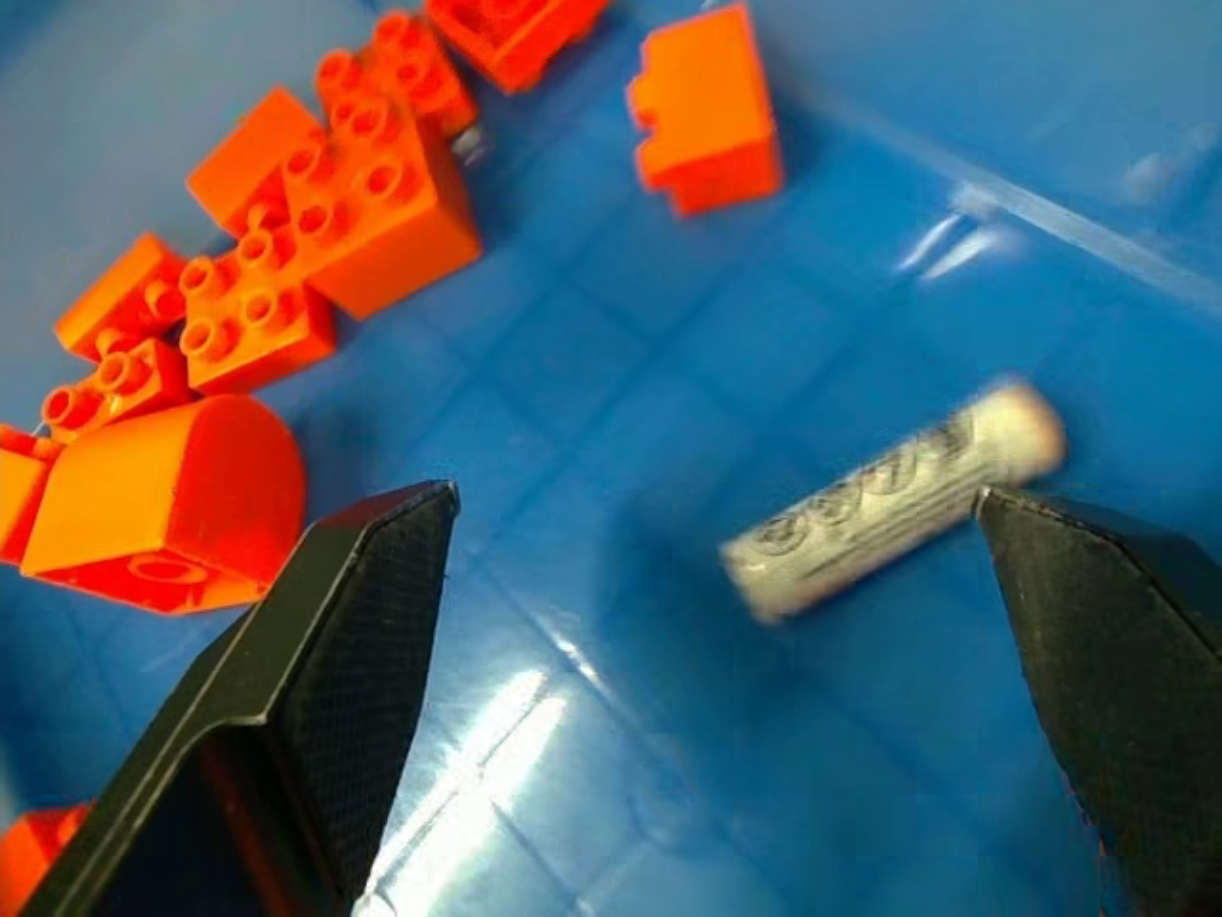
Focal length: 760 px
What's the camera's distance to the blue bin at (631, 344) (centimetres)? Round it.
14
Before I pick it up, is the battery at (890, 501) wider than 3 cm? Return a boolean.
False
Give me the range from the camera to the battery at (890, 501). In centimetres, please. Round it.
11
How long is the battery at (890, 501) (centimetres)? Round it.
5
